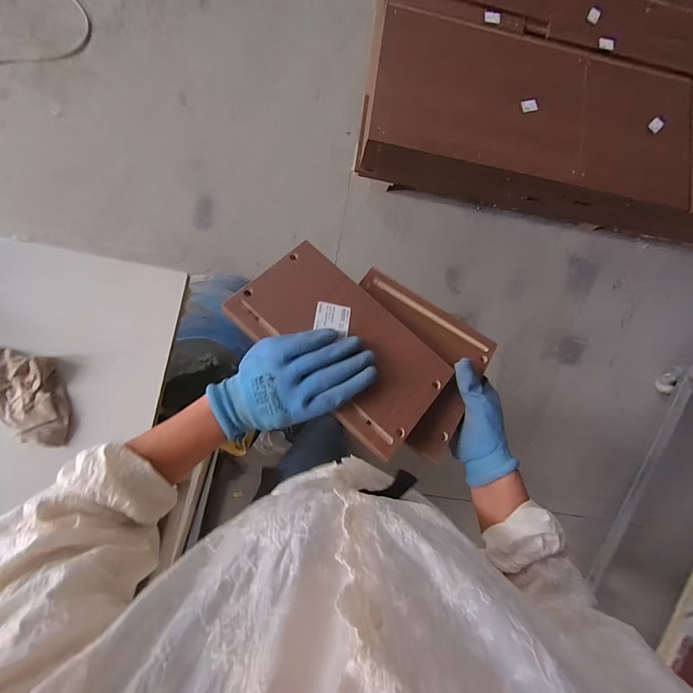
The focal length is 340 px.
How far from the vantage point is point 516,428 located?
5.394 feet

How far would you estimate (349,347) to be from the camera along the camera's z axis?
14.63 inches

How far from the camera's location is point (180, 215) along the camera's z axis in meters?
1.412

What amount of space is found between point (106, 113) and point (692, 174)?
245.6 cm

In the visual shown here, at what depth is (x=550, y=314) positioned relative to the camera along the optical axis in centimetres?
160.8

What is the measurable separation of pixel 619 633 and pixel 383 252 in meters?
1.485

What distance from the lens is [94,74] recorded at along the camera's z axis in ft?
4.854

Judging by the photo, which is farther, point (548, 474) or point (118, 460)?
point (548, 474)

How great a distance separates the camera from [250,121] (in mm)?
1621

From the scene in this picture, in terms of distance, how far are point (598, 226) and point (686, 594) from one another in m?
1.434

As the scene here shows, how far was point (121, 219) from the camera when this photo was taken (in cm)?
141.5

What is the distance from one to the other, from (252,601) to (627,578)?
1.761 m

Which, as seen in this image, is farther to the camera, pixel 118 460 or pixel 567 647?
pixel 118 460

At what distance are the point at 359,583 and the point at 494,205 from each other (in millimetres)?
1674

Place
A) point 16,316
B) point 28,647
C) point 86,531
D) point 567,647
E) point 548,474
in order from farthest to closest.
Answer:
point 548,474 → point 16,316 → point 86,531 → point 567,647 → point 28,647

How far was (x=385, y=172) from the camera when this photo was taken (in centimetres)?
141.3

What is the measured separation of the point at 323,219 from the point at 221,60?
0.891 metres

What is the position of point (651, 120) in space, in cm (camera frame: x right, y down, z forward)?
(127.0, -94.0, 143.4)

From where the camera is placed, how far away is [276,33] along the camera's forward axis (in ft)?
5.444

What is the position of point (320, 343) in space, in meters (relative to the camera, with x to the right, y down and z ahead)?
(-0.027, -0.003, 0.368)

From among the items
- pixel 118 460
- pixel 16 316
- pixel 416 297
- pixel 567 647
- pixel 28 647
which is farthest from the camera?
pixel 16 316

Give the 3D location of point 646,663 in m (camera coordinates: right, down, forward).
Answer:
(0.199, 0.210, 0.228)

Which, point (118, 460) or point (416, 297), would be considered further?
point (416, 297)
